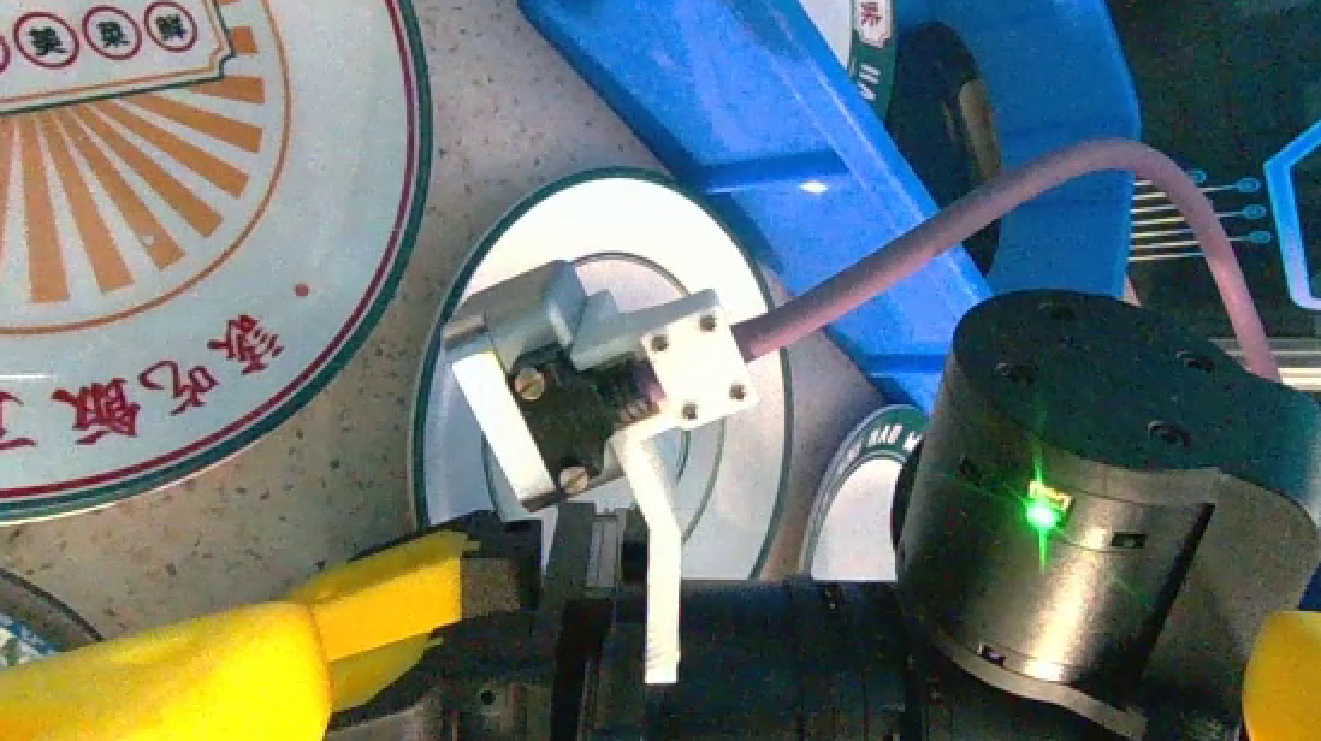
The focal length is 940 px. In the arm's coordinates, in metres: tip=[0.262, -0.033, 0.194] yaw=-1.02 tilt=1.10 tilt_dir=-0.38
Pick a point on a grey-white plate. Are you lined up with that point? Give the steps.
Grey-white plate: pixel (614, 220)
Where the gripper would land if it went straight down: (47, 518)
Offset right in the image ≈ 0.153 m
Offset up in the image ≈ 0.087 m
Image right, in the arm's axes = (cos(yaw), sin(yaw)) = (cos(-1.02), sin(-1.02)) = (0.523, -0.852)
Image up, in the arm's axes = (-sin(yaw), cos(yaw)) = (0.852, 0.523)
Move = offset right × image right + offset up × image up = 0.153 × (0.523, -0.852) + 0.087 × (0.852, 0.523) = (0.154, -0.085) m
New position = tip + move = (0.262, -0.033) + (0.154, -0.085) = (0.416, -0.118) m
Distance to move = √(0.154² + (-0.085)²) = 0.176 m
Lined up (within 0.02 m)? 0.176 ≥ 0.02, so no
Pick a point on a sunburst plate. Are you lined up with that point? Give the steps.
Sunburst plate: pixel (145, 147)
Where the gripper would land if it went straight down: (47, 518)
Offset right in the image ≈ 0.011 m
Offset up in the image ≈ 0.081 m
Image right, in the arm's axes = (cos(yaw), sin(yaw)) = (cos(-1.02), sin(-1.02)) = (0.523, -0.852)
Image up, in the arm's axes = (-sin(yaw), cos(yaw)) = (0.852, 0.523)
Move = offset right × image right + offset up × image up = 0.011 × (0.523, -0.852) + 0.081 × (0.852, 0.523) = (0.075, 0.033) m
New position = tip + move = (0.262, -0.033) + (0.075, 0.033) = (0.337, 0.000) m
Distance to move = √(0.075² + 0.033²) = 0.082 m
Lined up (within 0.02 m)? 0.082 ≥ 0.02, so no
